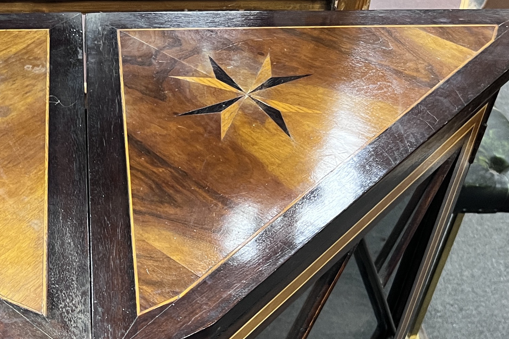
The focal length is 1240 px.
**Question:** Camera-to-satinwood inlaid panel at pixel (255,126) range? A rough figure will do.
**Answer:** About 111 cm.

